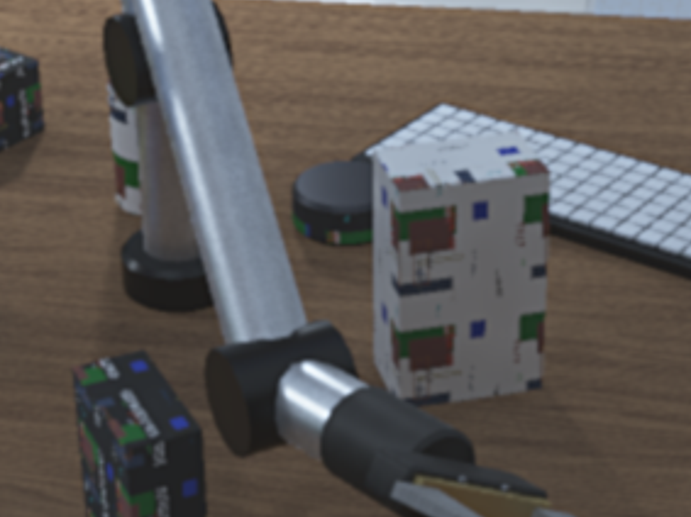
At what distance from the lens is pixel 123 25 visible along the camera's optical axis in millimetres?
1289

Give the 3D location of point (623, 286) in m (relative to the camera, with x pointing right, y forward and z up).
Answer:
(0.201, 1.411, -0.020)

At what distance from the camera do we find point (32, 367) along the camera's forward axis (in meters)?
1.32

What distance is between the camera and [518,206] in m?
1.22

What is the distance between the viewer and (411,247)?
1.22 meters

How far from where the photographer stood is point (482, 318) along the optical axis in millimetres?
1254

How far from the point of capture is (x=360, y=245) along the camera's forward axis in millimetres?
1465

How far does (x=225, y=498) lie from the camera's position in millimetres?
1191

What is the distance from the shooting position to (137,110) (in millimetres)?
1334

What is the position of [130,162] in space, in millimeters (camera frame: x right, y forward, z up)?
(-167, 1483, 75)

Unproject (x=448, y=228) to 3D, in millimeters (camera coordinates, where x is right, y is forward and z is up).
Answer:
(64, 1215, 19)

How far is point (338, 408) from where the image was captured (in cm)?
105.9
